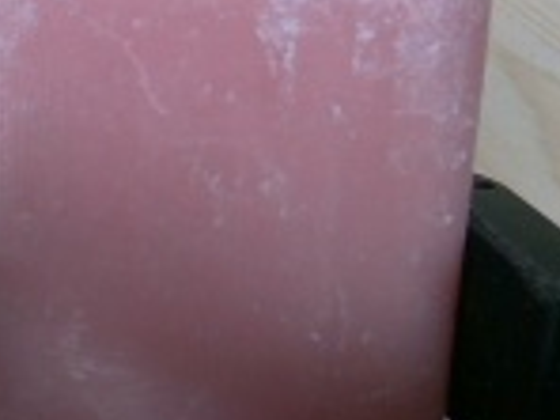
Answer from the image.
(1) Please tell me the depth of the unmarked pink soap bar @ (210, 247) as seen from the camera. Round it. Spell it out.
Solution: Three inches.
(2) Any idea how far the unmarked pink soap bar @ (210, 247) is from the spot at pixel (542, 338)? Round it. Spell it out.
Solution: One inch.
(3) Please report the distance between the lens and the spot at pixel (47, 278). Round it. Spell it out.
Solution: Three inches.
